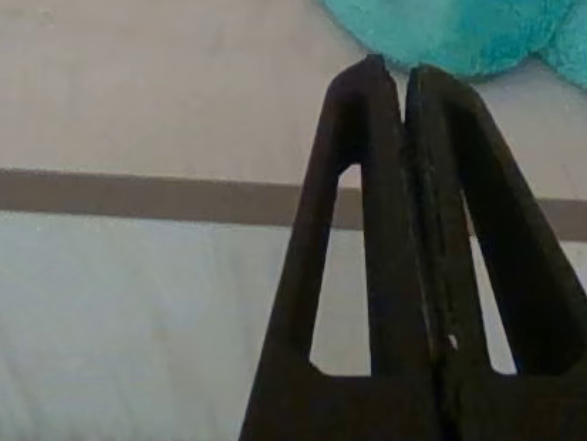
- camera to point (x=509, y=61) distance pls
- 13.5 inches.
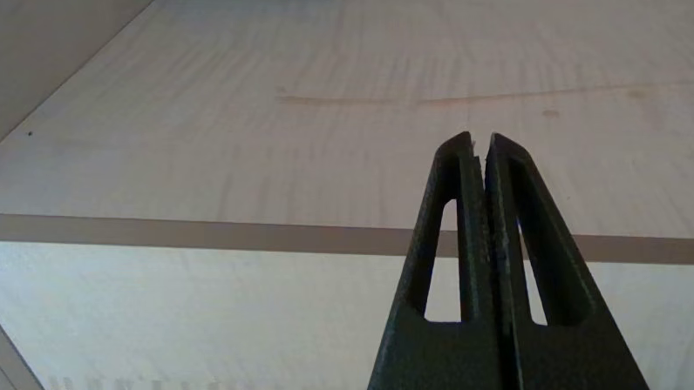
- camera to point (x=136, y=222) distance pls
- 12.2 inches.
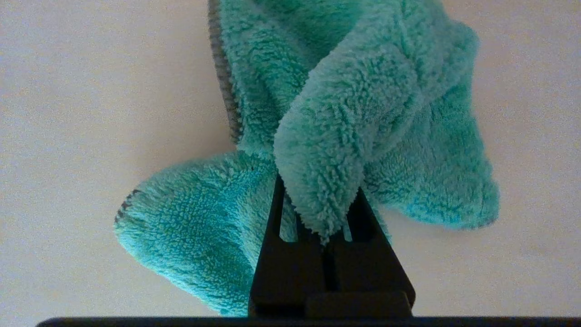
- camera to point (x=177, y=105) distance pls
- 5.5 inches.
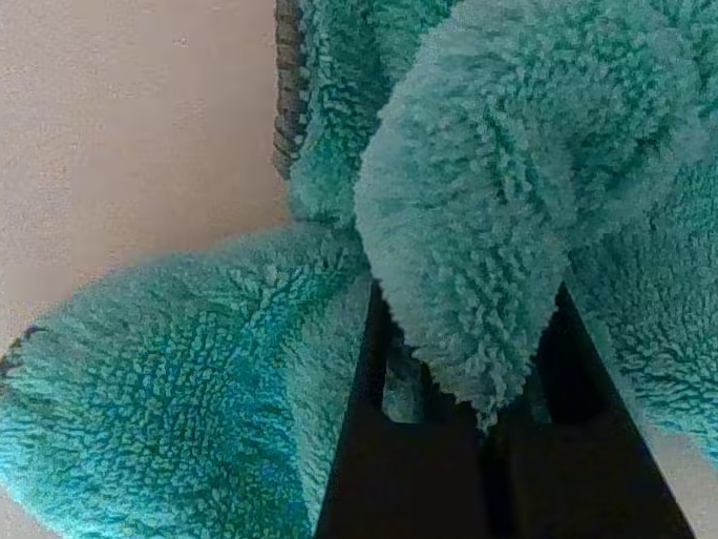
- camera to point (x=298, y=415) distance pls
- 4.9 inches.
